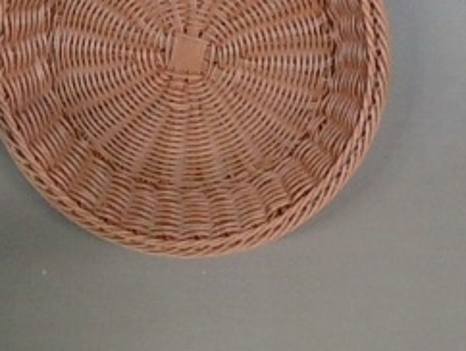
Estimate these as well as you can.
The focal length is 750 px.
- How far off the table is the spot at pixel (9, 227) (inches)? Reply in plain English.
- The spot at pixel (9, 227) is 0.0in above the table.
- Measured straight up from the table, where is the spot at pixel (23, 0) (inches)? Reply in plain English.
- Measured up from the table, the spot at pixel (23, 0) is at 1.4in.
